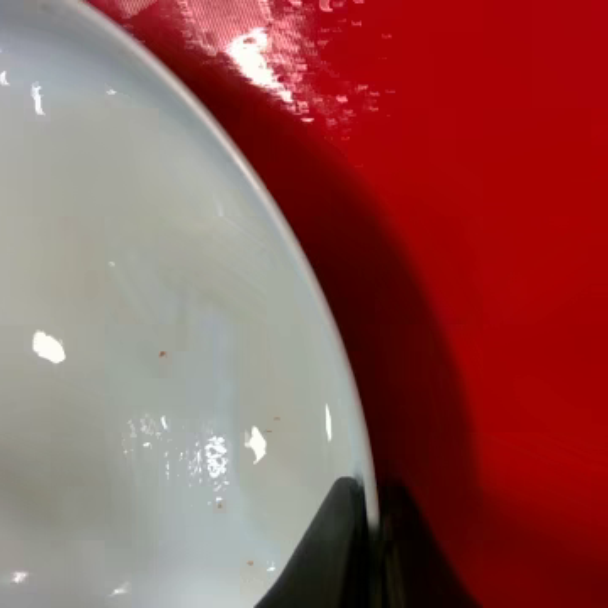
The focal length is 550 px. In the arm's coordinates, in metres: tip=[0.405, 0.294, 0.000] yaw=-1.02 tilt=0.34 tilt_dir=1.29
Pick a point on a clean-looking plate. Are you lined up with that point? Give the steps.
Clean-looking plate: at (98, 419)
Where the gripper would land: (379, 480)
Error right in the picture ≈ -0.065 m
Error up in the picture ≈ 0.003 m
Picture right, in the arm's axes = (cos(yaw), sin(yaw)) = (cos(-1.02), sin(-1.02)) = (0.523, -0.852)
Picture up, in the arm's axes = (-sin(yaw), cos(yaw)) = (0.852, 0.523)
Move = error right × picture right + error up × picture up = -0.065 × (0.523, -0.852) + 0.003 × (0.852, 0.523) = (-0.031, 0.057) m
Target = tip + move = (0.405, 0.294) + (-0.031, 0.057) = (0.374, 0.351) m
Length of the move = √((-0.031)² + 0.057²) = 0.065 m
Lined up (within 0.02 m)? 0.065 ≥ 0.02, so no
